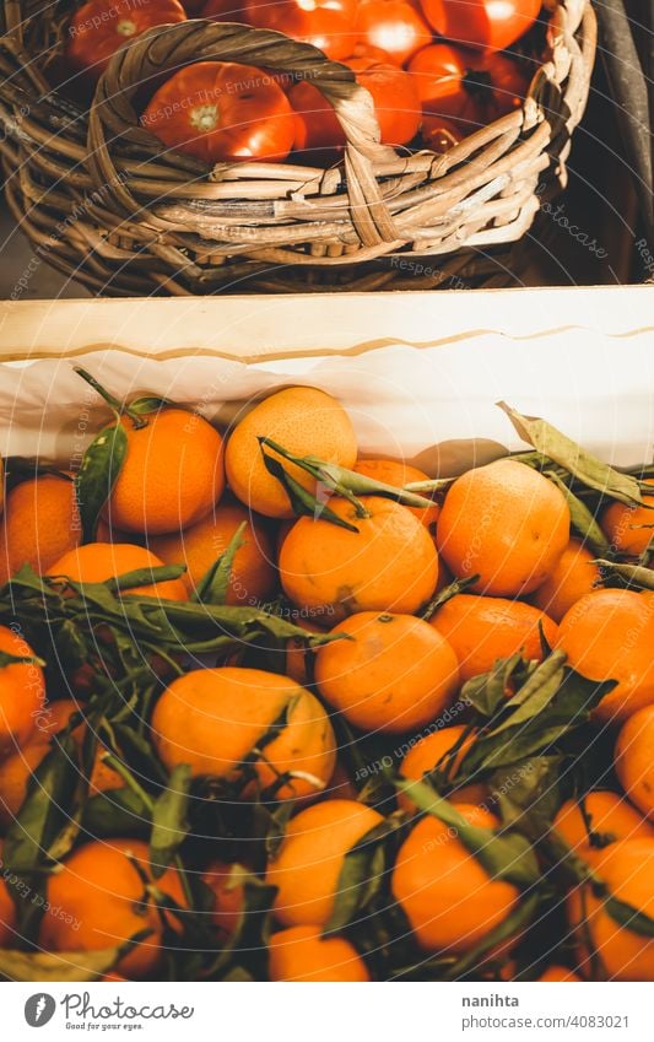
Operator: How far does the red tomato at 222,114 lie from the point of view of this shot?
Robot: about 29.0 inches
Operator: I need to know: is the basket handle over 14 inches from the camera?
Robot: yes
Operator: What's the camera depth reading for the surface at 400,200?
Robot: about 27.4 inches
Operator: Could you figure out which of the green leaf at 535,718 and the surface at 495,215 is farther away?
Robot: the surface at 495,215
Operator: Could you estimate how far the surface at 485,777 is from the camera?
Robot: about 20.4 inches
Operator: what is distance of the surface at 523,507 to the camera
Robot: about 23.4 inches
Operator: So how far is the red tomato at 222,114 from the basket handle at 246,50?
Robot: about 5.7 inches
